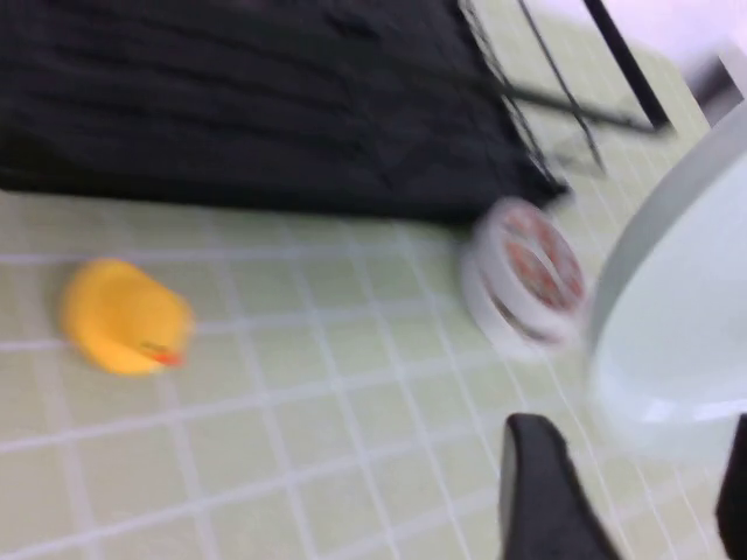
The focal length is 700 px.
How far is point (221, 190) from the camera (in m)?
0.380
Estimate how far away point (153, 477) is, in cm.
30.3
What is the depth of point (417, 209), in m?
0.477
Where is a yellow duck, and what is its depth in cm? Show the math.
Location: (124, 317)
Opposite edges: (96, 363), (153, 278)
Size in pixels = sqrt((153 - 96)**2 + (363 - 278)**2) = 102 px
Actual size ~ 4.3 cm
Distance from the camera = focal length * actual size / size in pixels = 700 * 4.3 / 102 = 29.5 cm
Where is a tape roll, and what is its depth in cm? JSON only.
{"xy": [525, 271], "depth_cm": 51.0}
